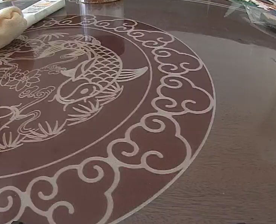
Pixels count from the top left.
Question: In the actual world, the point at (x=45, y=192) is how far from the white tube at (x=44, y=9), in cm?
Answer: 30.2 cm

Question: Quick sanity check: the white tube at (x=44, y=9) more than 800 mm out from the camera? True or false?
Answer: False

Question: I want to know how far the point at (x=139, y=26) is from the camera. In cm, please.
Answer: 29.2 cm

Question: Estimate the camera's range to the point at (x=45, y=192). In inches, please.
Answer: 4.7 in

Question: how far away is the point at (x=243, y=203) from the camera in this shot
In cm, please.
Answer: 11.9 cm

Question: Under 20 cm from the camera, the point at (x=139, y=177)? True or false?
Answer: True

